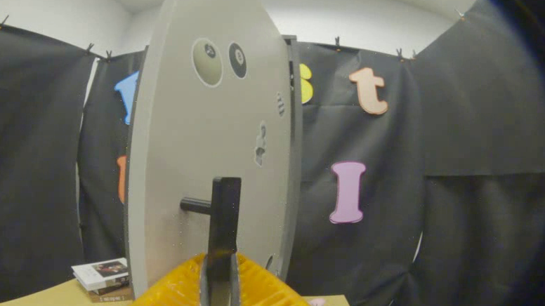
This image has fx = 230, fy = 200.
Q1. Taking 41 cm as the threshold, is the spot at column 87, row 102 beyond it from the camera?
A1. Yes

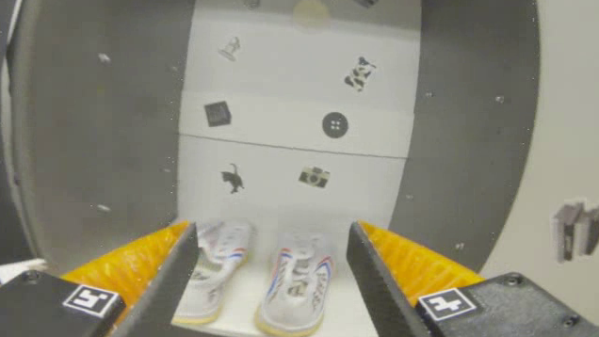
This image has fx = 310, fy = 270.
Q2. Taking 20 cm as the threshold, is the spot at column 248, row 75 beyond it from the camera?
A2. Yes

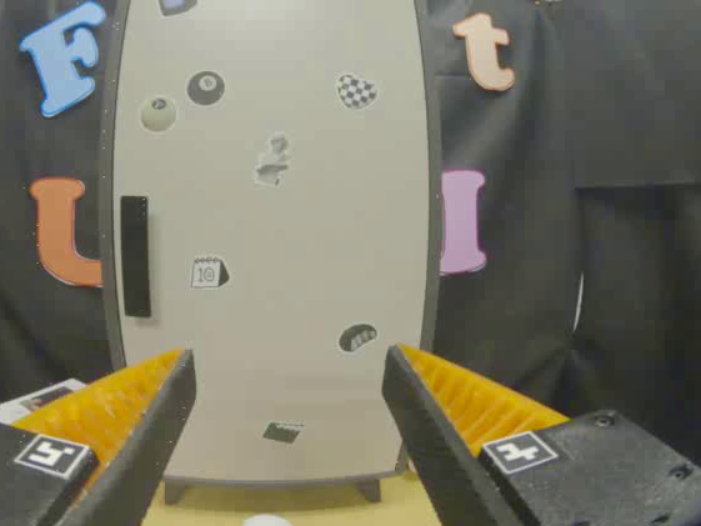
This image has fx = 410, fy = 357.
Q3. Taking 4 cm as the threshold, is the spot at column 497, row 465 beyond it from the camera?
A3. Yes

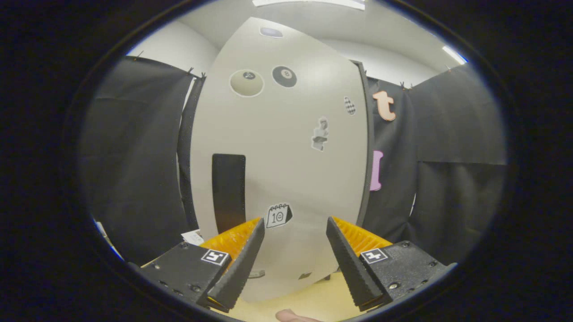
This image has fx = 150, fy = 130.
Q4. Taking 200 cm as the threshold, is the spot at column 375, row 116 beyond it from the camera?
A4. No

